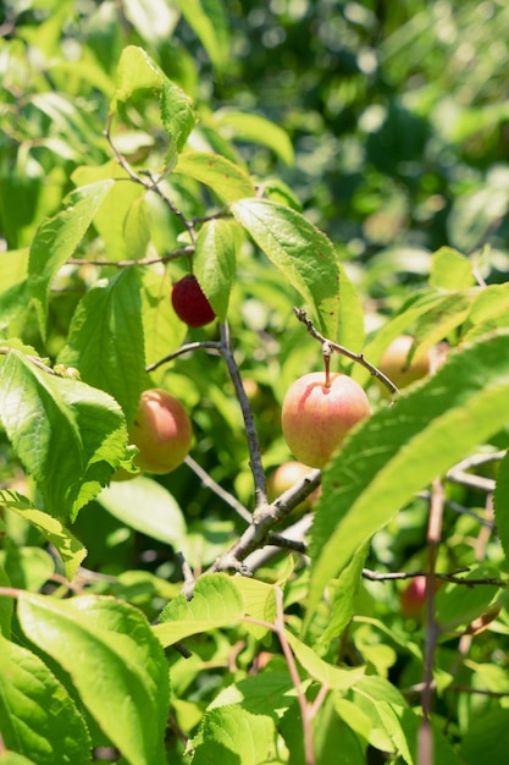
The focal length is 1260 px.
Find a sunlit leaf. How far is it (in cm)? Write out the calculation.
Location: (296, 254)
Opposite edges: (254, 199), (337, 330)
Size in the image = √((337 − 254)² + (330 − 199)²) = 155 px
Actual size ≈ 5.0 cm
Distance = focal length × actual size / size in the image = 1260 × 5.0 / 155 = 40.6 cm
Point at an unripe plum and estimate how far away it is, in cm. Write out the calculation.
Location: (321, 414)
Opposite edges: (294, 455), (347, 375)
Size in the image = √((347 − 294)² + (455 − 375)²) = 96 px
Actual size ≈ 3.1 cm
Distance = focal length × actual size / size in the image = 1260 × 3.1 / 96 = 40.7 cm
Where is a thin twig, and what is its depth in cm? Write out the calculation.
Location: (247, 420)
Opposite edges: (222, 325), (264, 506)
Size in the image = √((264 − 222)² + (506 − 325)²) = 186 px
Actual size ≈ 6.3 cm
Distance = focal length × actual size / size in the image = 1260 × 6.3 / 186 = 42.7 cm
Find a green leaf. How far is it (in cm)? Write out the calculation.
Location: (61, 241)
Opposite edges: (39, 328), (99, 181)
Size in the image = √((99 − 39)² + (328 − 181)²) = 159 px
Actual size ≈ 5.4 cm
Distance = focal length × actual size / size in the image = 1260 × 5.4 / 159 = 42.8 cm
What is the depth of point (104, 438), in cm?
37.6
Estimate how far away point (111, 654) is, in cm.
32.2
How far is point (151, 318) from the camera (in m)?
0.494
